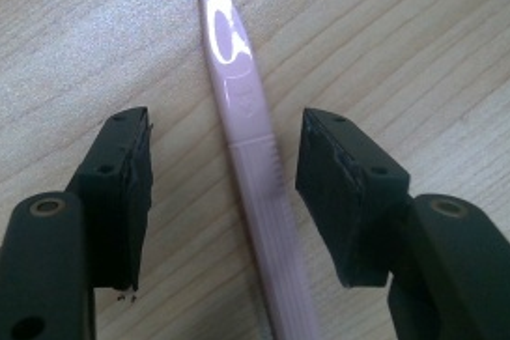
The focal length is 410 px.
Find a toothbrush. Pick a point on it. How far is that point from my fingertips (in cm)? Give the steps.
Where the fingertips would meet: pixel (236, 155), depth ≈ 11.2 cm
Toothbrush: pixel (241, 105), depth ≈ 11.2 cm
Forward = object depth − fingertip depth = 11.2 − 11.2 = 0.0 cm
Right of the fingertips ≈ 0.2 cm
Down from the fingertips ≈ -1.4 cm
Distance = √(forward² + right² + down²) = √(0.0² + 0.2² + (-1.4)²) = 1.4 cm
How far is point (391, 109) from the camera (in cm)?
11.9
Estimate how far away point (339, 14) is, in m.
0.114
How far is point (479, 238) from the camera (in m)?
0.063
